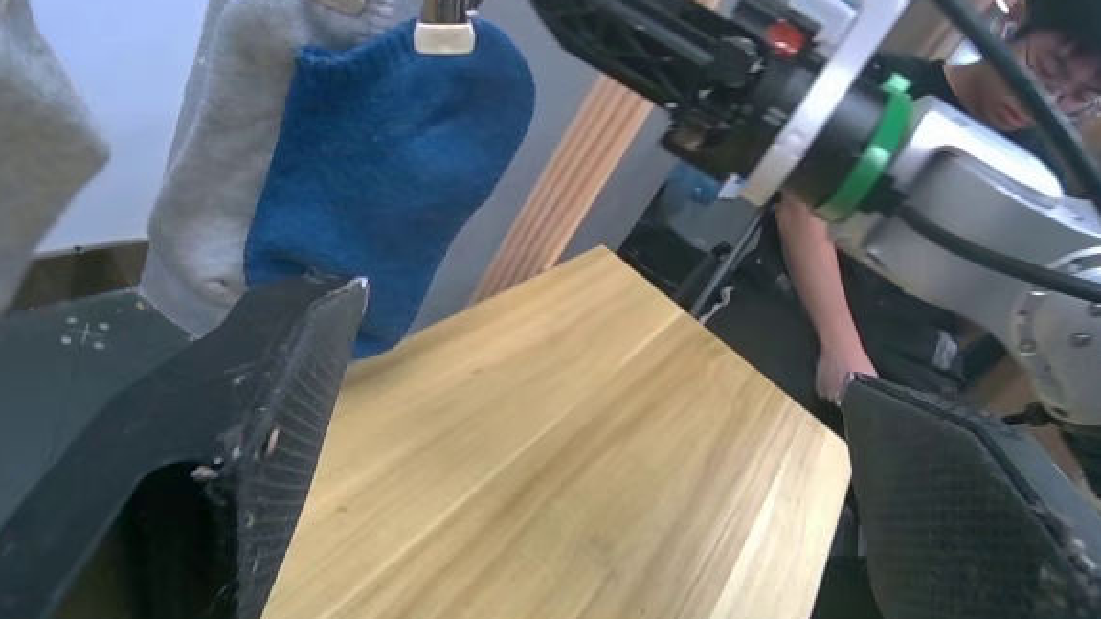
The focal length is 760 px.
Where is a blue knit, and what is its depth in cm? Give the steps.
Pixel: (401, 138)
Edge pixels: (285, 105), (470, 218)
Apparent size = sqrt((470 - 285)**2 + (218 - 105)**2) = 217 px
Physical size ~ 7.9 cm
Distance = focal length * physical size / apparent size = 760 * 7.9 / 217 = 27.7 cm
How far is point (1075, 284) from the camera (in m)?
0.223
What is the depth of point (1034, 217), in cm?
23.1
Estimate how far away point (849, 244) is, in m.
0.265
